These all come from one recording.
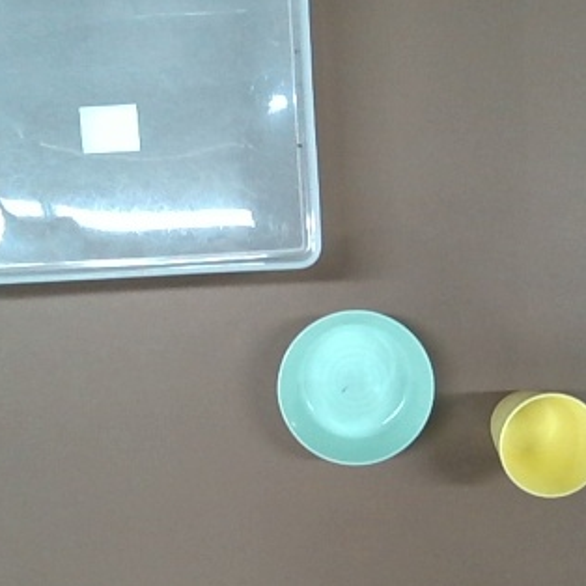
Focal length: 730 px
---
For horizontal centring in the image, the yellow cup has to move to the left.
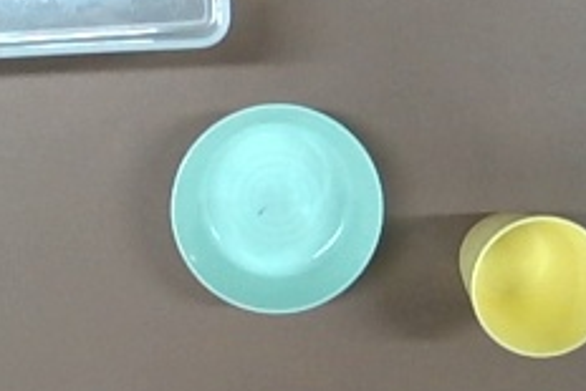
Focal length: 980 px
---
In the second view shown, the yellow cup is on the right.
